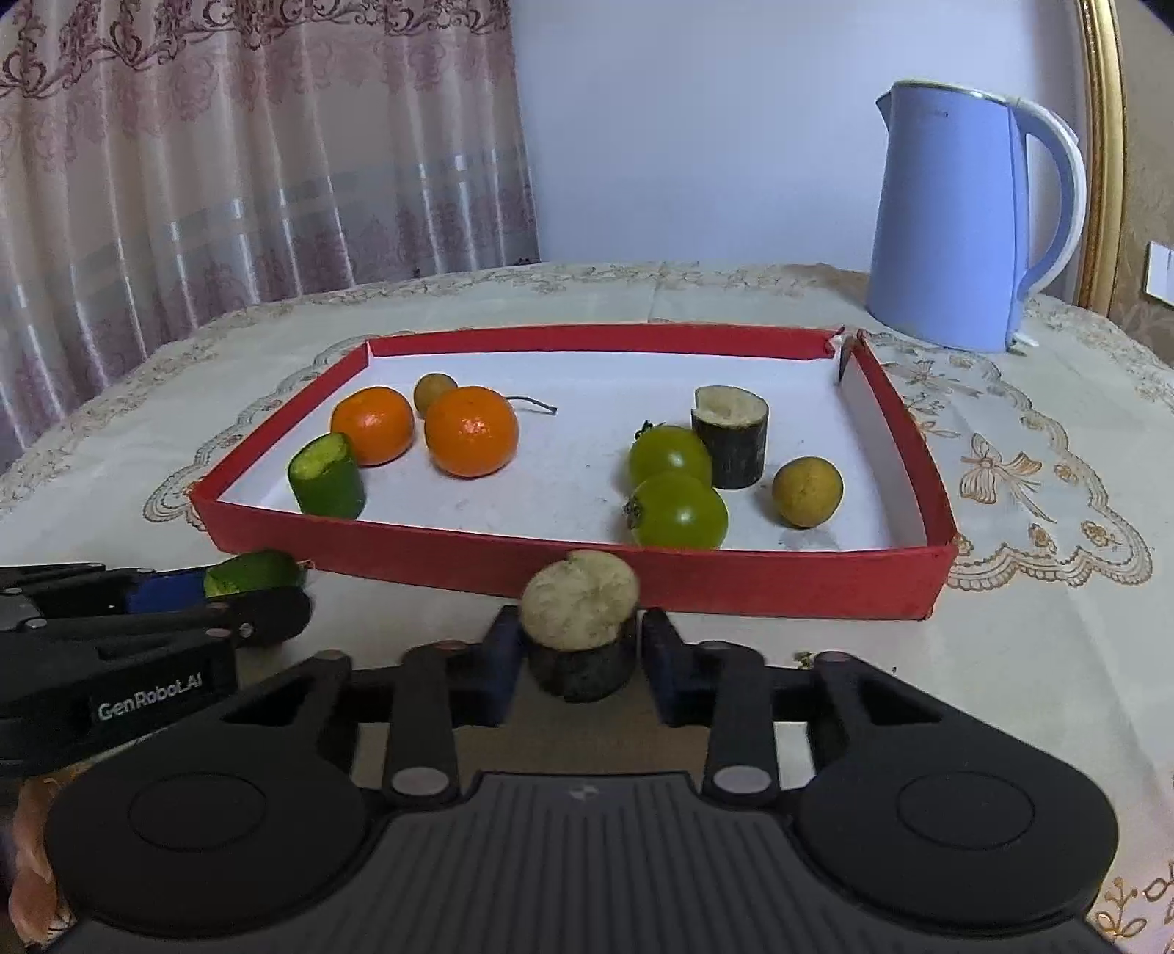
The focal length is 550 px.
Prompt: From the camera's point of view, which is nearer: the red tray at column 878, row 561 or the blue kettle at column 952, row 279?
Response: The red tray

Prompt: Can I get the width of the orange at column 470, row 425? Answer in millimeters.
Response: 44 millimeters

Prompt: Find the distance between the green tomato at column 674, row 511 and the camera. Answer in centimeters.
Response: 18.4 centimeters

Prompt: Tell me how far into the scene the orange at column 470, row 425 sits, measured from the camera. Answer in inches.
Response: 9.5 inches

